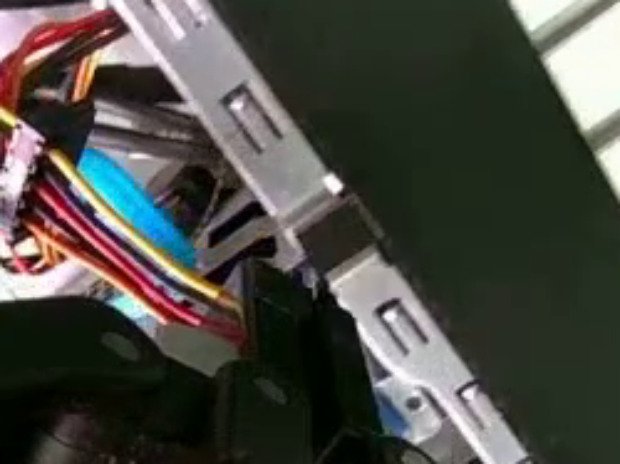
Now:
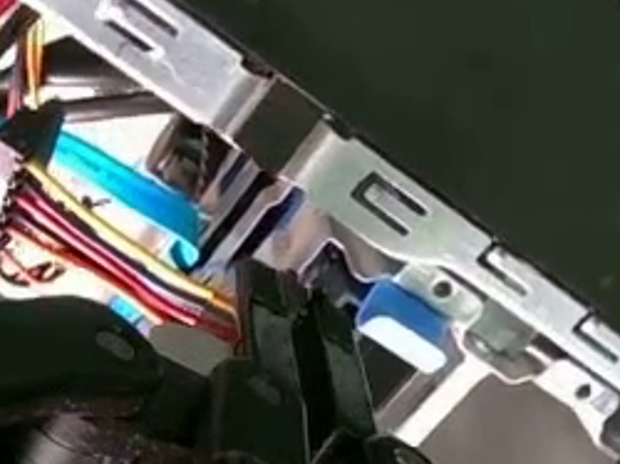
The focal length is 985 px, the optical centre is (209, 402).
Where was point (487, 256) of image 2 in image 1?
[464, 391]
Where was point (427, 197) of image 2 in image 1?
[434, 329]
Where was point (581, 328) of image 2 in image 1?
out of view
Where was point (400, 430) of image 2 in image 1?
out of view
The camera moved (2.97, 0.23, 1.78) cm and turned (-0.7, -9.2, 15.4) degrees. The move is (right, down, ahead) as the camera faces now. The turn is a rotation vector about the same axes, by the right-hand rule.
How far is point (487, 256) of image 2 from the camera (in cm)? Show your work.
Match in image 1: (464, 391)
Lens distortion: small
Corrected for the turn = (464, 391) rotated by (0.7, 9.2, -15.4) degrees = (625, 285)
Shift in x = 625 - 487 = 138 px
Pixels from centre = 625 - 209 = 416 px
Depth = (focal length · move right - pixels from centre · move ahead) / shift = (985 · 2.97 - 416 · 1.78) / 138 = (2925.45 - 740.48) / 138 = 2184.97 / 138 = 15.8 cm
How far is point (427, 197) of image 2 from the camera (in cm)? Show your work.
Match in image 1: (434, 329)
Lens distortion: small
Corrected for the turn = (434, 329) rotated by (0.7, 9.2, -15.4) degrees = (575, 231)
Shift in x = 575 - 427 = 148 px
Pixels from centre = 575 - 209 = 366 px
Depth = (focal length · move right - pixels from centre · move ahead) / shift = (985 · 2.97 - 366 · 1.78) / 148 = (2925.45 - 651.48) / 148 = 2273.97 / 148 = 15.4 cm
